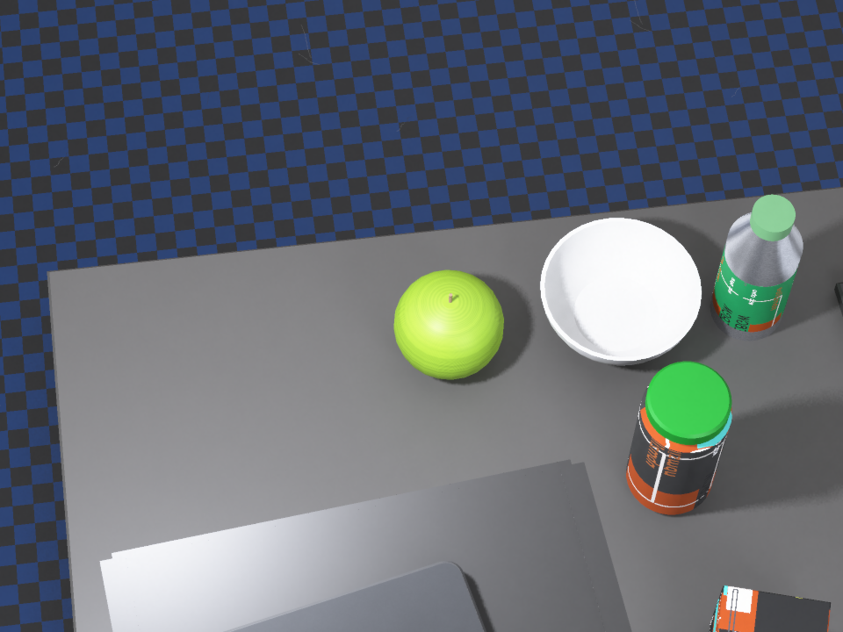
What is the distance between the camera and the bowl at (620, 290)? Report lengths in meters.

1.9 meters

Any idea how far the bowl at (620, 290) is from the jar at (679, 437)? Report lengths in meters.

0.2 meters

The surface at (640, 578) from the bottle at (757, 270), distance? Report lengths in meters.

0.2 meters

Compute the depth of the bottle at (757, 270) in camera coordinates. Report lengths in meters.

1.8 meters

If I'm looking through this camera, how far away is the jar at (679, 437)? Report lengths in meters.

1.7 meters

